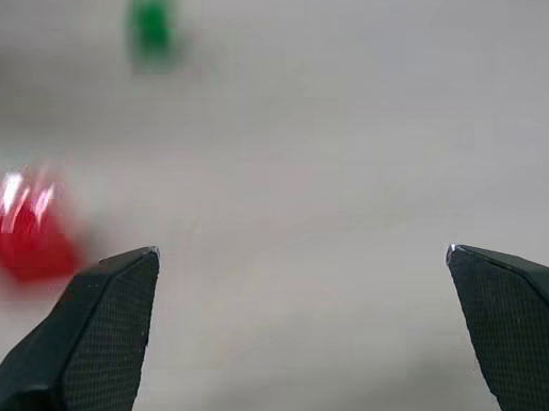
Is the spot at 170,37 less than 72 cm out from the lens? True or false?
=> true
i need the depth for the spot at 511,316
Give it in cm. Number only.
=> 7.8
What is the distance between the camera and the spot at 542,405 in cm? Number only.
=> 6.9
So is the spot at 140,349 further from the camera than 6 cm, would you say? True or false?
=> true
If I'm looking through this camera, how far away is the spot at 520,263 in cm? Number only.
=> 8.0
Find the depth of the spot at 482,310. Give it in cm. Number only.
=> 8.8
what is distance of the spot at 136,259 to the camera
Give it in cm. Number only.
=> 8.7
Based on this photo, what's the distance between the spot at 482,310 and the spot at 136,259 in cm? Number only.
=> 7.3
